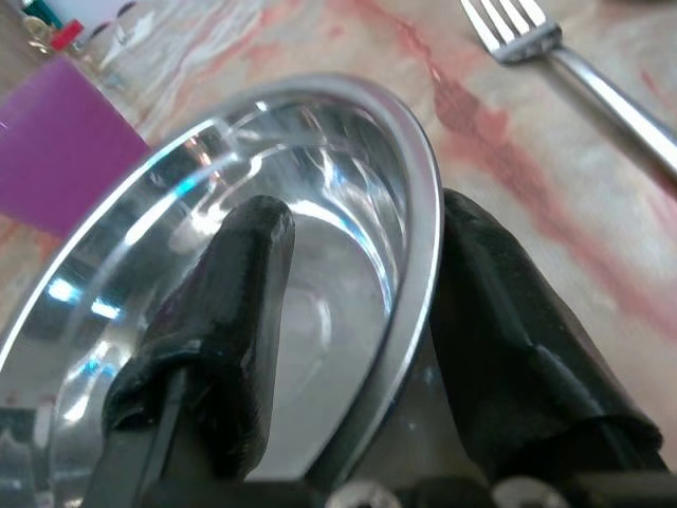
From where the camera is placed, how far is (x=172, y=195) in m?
0.18

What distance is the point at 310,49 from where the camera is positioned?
0.818 feet

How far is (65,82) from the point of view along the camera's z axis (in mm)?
180

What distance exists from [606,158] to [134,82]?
483mm

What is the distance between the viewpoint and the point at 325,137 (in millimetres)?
140

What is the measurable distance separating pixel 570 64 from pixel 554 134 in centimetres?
2.9

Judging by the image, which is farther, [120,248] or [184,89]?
[184,89]

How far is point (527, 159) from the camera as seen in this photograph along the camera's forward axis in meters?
0.12

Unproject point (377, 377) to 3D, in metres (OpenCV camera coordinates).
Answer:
(0.006, 0.019, 0.064)

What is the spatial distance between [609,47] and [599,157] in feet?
0.15

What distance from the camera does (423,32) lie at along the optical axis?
0.19 meters

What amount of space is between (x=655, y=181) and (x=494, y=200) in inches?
1.43

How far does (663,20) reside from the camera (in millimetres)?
126

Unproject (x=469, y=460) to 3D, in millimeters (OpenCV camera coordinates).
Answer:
(22, 36, 71)

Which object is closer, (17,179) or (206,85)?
(17,179)

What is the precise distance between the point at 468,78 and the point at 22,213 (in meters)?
0.18

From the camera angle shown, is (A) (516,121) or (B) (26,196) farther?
(B) (26,196)

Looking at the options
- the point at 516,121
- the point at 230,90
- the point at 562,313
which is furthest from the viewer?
the point at 230,90

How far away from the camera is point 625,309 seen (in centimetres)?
8.6

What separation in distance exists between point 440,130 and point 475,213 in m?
0.06

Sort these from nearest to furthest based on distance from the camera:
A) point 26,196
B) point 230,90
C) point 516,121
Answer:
point 516,121
point 26,196
point 230,90

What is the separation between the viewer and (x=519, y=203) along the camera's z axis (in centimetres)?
11.2

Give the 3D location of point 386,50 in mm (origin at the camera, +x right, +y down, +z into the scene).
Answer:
(24, -93, 200)
